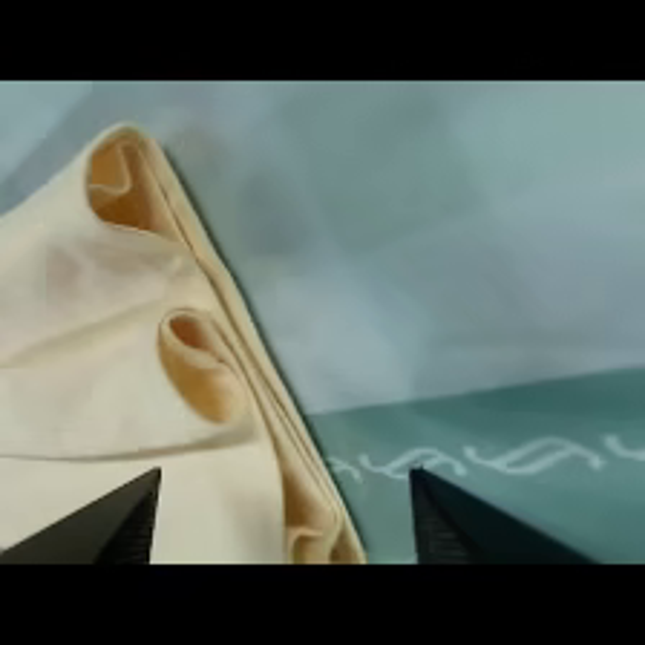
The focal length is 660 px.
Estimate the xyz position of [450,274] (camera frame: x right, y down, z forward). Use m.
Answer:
(0.042, -0.020, 0.161)

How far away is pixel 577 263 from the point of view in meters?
0.142

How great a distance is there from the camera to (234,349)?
0.688ft

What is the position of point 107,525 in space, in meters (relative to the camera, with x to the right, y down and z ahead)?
(-0.039, 0.038, 0.151)

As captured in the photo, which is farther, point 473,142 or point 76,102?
point 76,102

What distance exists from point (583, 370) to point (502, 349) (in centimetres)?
1.9

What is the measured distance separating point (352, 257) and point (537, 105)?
0.059 meters

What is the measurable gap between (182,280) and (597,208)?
0.119 m

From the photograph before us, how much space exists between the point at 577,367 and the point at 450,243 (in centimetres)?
4.1

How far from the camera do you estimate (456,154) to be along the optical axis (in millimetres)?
146

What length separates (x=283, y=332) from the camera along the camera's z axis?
203 mm

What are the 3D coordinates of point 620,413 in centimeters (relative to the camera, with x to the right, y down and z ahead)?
(7.8, 1.3, 15.3)

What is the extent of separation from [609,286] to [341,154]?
6.9cm

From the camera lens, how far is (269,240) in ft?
0.623

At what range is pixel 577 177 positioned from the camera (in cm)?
13.4

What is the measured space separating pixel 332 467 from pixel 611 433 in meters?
0.089

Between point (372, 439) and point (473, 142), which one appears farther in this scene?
point (372, 439)

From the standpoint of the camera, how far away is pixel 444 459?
188mm

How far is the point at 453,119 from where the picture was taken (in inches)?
5.64

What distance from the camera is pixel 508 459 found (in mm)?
176

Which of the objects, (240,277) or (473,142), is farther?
(240,277)
